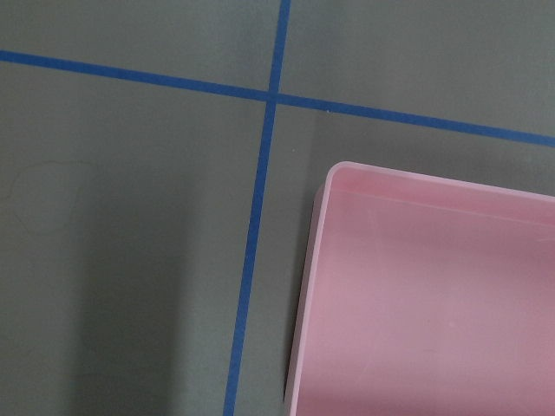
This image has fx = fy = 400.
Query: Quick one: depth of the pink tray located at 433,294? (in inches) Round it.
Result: 16 in
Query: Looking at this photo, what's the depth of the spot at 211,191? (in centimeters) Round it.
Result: 39 cm
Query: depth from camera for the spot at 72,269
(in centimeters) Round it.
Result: 38 cm
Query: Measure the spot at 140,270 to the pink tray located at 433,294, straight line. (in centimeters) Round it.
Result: 28 cm
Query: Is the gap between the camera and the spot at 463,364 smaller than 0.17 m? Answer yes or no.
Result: No
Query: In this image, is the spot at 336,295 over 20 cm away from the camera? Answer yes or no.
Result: Yes
